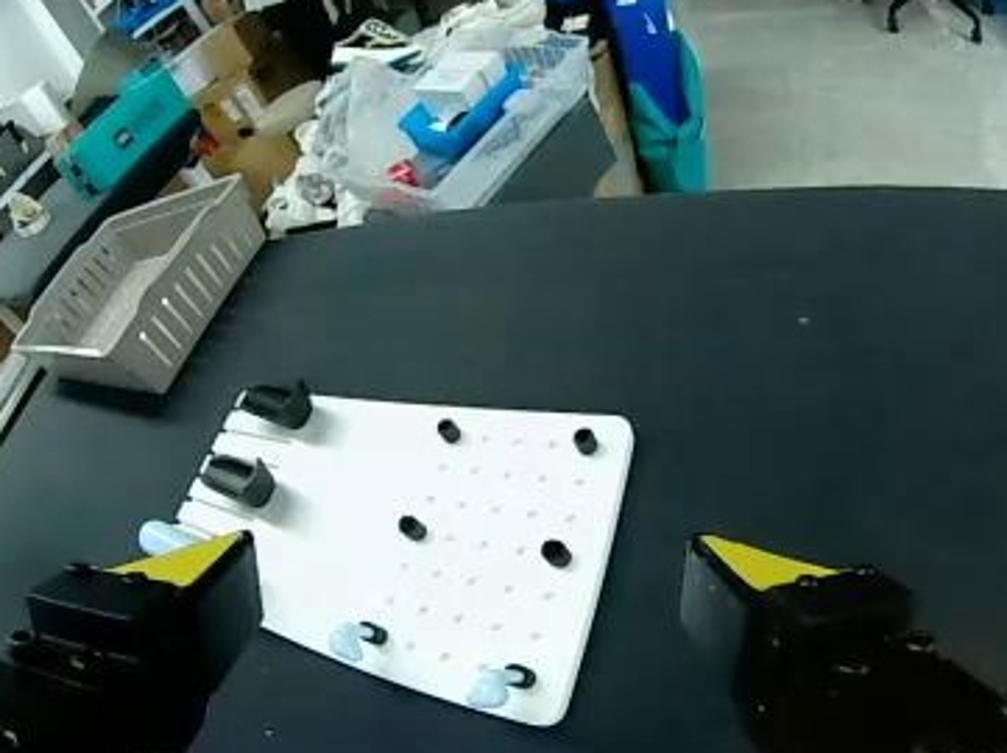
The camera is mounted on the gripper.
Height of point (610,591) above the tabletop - 0 mm
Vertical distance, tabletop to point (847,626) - 184 mm
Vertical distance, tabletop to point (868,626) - 182 mm
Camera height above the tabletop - 267 mm
